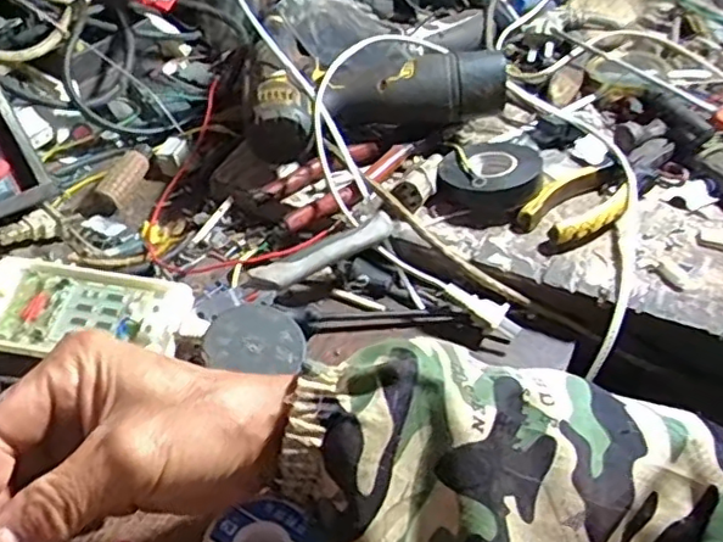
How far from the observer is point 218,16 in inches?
26.90

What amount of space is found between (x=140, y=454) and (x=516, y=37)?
1.895 ft

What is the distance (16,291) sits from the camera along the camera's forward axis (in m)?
0.436

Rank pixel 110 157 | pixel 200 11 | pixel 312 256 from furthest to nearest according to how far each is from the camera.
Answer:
1. pixel 200 11
2. pixel 110 157
3. pixel 312 256

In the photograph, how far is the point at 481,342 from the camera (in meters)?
0.471

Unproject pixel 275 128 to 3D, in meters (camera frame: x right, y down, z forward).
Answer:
(-0.060, -0.100, 0.496)

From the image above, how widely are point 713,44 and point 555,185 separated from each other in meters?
0.294

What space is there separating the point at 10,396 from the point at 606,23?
0.632 m

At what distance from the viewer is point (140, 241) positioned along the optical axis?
1.662 ft

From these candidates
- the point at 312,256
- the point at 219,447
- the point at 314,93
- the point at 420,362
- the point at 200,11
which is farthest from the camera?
the point at 200,11

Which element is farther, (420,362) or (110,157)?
(110,157)

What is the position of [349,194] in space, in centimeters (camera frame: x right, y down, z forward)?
(-0.8, -5.5, 50.5)

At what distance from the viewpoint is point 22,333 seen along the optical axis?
419mm

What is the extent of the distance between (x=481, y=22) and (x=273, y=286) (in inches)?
14.24

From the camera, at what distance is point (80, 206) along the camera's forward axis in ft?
1.744

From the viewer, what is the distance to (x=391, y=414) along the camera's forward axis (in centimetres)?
29.1

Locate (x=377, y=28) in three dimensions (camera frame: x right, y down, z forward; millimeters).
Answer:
(15, -214, 626)

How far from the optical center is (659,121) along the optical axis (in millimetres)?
578

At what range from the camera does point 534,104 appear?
59.1 cm

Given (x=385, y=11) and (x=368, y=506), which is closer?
(x=368, y=506)

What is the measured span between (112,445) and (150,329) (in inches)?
6.30

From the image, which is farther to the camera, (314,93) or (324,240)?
(314,93)

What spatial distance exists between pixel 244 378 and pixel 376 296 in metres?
0.196
